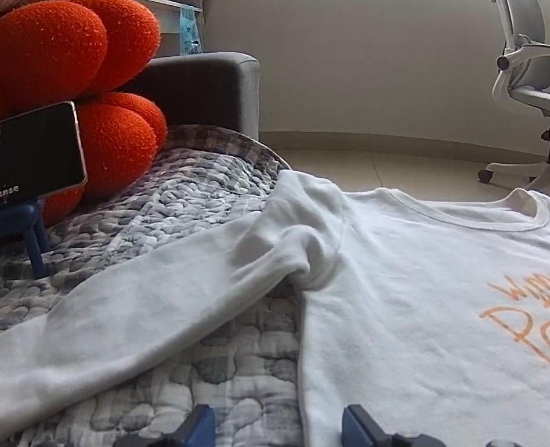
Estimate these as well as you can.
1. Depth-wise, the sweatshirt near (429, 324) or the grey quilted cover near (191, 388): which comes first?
the grey quilted cover
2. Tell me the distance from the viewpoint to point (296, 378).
0.178 m
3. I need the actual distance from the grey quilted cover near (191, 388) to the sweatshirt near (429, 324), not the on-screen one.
0.123 m
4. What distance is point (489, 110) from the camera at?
1.991 m
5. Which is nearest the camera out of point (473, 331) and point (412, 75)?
point (473, 331)
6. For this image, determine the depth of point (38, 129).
0.305 m
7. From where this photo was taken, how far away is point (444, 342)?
0.196 m
